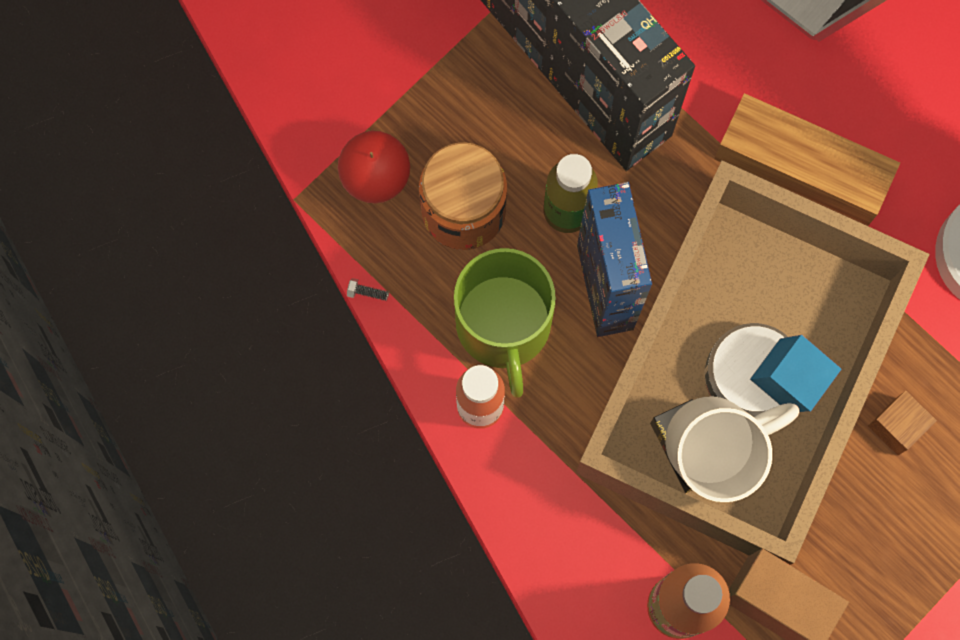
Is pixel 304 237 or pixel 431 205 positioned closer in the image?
pixel 431 205

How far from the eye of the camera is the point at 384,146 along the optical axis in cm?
157.6

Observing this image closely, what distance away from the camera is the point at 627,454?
157.1 centimetres

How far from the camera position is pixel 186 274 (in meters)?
2.291

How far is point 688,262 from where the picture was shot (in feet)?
5.039

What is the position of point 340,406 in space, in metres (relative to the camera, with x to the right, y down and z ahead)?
(-0.180, 0.112, 2.253)

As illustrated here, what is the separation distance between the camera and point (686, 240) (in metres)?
1.540

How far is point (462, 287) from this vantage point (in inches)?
60.82

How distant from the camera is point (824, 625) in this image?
1459 millimetres

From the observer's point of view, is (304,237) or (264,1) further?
(304,237)

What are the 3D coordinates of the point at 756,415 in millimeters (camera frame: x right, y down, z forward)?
(245, 85, 1547)

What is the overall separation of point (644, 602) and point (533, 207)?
1.234 ft

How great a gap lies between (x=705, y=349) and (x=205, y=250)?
2.997 ft

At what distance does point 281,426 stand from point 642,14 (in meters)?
0.957

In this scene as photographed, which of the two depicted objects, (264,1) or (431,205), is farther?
(264,1)

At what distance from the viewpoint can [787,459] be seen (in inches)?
61.82

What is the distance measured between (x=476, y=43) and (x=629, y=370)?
36.5 cm
